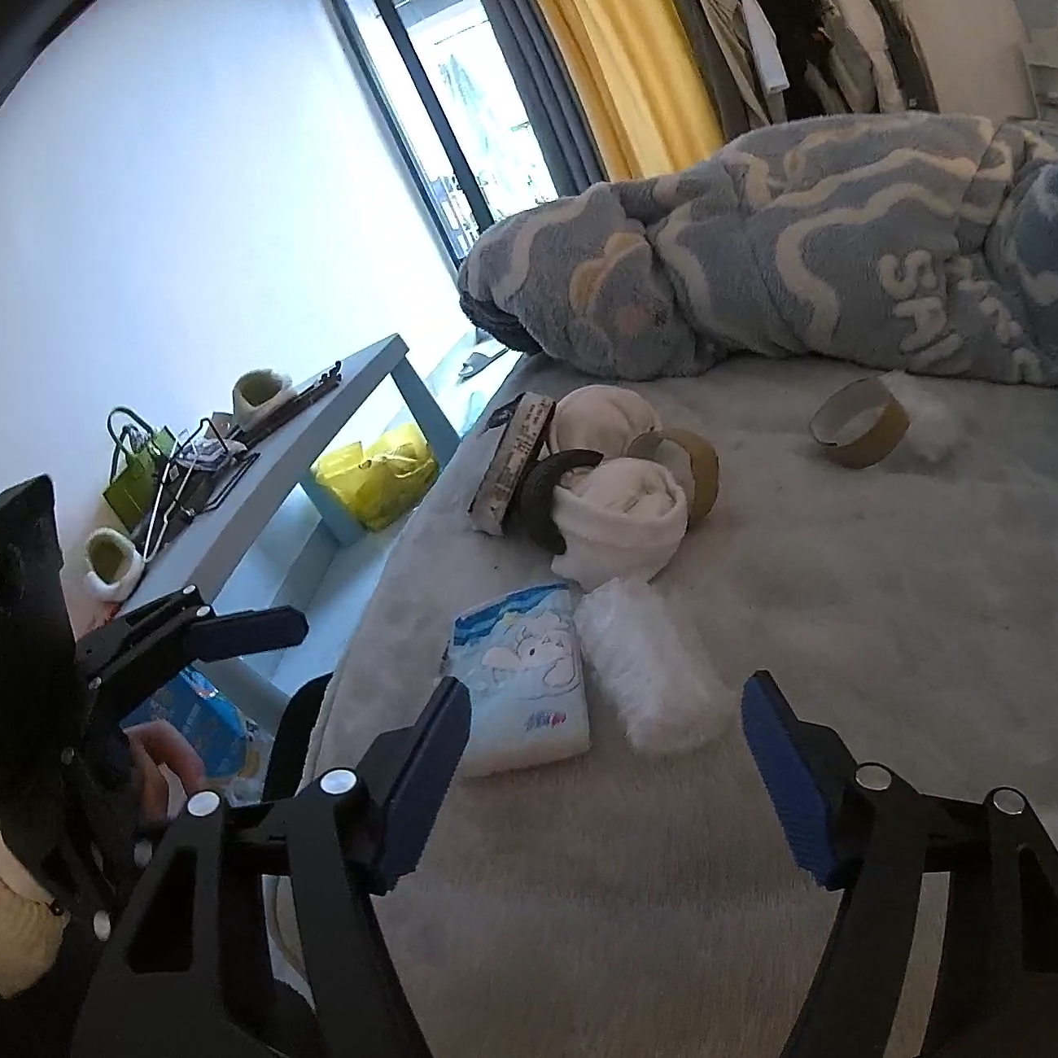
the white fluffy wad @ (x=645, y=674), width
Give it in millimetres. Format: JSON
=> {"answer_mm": 35}
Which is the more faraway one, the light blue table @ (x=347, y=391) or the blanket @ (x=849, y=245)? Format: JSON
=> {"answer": "light blue table"}
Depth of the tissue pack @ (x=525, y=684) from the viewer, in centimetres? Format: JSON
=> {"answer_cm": 16}
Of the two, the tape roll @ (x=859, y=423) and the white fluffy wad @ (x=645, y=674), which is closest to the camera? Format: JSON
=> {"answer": "white fluffy wad"}
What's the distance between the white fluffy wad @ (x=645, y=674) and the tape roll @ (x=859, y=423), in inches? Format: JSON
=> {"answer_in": 7}
